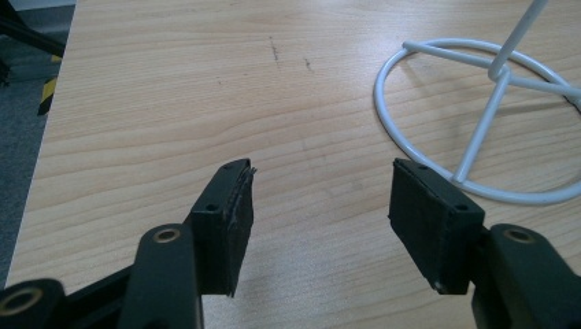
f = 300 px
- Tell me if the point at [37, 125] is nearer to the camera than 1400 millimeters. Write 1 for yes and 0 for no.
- 1
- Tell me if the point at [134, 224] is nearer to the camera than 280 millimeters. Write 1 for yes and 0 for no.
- 1
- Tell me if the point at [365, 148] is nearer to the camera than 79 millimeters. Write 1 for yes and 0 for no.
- 0
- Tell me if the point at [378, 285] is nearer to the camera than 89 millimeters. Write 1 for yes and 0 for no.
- 0
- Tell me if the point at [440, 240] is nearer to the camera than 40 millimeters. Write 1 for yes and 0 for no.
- 0
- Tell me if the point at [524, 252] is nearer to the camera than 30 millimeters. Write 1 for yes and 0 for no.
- 0
